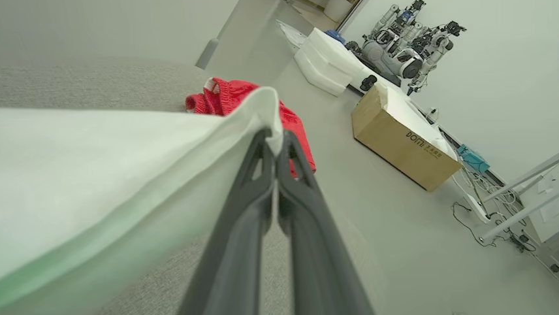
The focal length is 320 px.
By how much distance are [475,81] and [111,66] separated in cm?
383.1

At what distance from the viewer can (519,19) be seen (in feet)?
10.05

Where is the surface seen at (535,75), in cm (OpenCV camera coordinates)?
(257.7, -82.1, 315.0)

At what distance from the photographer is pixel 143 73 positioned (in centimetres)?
43.3

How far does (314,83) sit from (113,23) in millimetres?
1556

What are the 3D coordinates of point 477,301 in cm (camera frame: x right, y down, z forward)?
(86.3, 62.6, 146.6)

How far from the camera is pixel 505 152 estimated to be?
136.34 inches

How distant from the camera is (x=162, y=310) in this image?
0.24m

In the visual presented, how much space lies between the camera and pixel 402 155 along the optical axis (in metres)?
1.87

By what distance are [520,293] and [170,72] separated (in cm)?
215.7

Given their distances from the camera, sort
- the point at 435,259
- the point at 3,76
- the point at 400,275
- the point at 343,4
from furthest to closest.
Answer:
the point at 343,4
the point at 435,259
the point at 400,275
the point at 3,76

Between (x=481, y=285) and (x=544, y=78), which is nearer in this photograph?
(x=481, y=285)

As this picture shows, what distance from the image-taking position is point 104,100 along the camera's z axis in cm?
34.2

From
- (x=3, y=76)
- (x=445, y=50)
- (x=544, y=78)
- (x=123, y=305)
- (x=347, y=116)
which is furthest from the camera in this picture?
(x=544, y=78)

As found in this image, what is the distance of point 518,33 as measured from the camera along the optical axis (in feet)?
10.18

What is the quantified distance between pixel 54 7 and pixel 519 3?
3936 mm

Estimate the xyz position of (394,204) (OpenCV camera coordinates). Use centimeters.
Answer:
(57.3, 22.8, 164.2)

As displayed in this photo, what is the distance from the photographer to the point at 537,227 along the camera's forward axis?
2.68 meters

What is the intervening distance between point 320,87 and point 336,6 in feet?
9.49

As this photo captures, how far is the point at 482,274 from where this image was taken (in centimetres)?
167.7

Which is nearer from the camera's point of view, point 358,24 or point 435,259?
point 435,259

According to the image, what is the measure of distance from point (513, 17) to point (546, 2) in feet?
0.97

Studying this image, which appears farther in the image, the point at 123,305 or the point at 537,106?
the point at 537,106
